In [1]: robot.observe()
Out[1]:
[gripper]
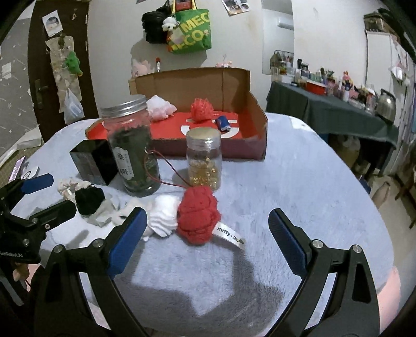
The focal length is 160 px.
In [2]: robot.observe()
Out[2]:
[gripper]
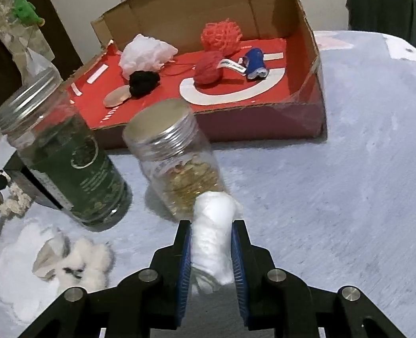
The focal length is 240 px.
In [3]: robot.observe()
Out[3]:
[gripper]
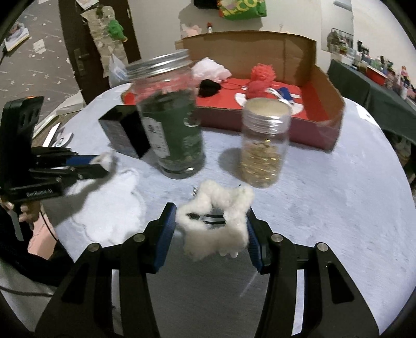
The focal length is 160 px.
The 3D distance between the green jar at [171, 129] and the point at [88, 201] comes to 155 mm.
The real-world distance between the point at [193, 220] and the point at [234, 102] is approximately 239 mm.
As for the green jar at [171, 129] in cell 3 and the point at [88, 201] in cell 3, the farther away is the point at [88, 201] in cell 3.
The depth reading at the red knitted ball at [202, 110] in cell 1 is 379 mm.
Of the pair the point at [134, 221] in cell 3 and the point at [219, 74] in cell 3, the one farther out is the point at [219, 74] in cell 3.
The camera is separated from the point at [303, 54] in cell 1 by 994 mm.
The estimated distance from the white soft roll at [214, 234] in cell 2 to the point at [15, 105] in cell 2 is 135 mm.
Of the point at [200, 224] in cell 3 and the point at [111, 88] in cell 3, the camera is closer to the point at [200, 224] in cell 3.
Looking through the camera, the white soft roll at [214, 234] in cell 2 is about 106 mm away.
